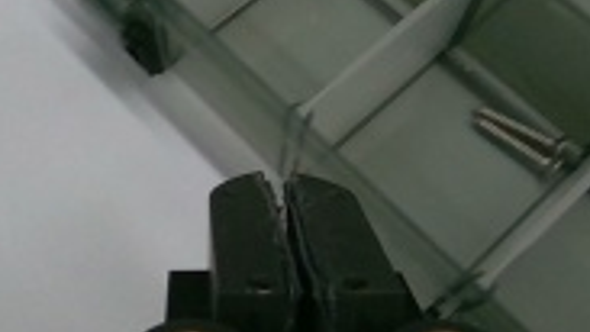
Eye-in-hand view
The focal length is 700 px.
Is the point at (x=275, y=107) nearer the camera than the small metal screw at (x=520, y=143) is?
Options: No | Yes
Yes
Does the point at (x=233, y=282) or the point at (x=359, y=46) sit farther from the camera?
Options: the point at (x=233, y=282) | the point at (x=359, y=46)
the point at (x=359, y=46)
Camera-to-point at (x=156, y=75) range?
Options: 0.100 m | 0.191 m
0.191 m
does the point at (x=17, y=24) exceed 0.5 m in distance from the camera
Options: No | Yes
No
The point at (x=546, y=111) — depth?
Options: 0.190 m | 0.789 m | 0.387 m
0.190 m
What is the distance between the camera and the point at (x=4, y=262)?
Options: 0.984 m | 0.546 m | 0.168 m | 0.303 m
0.168 m
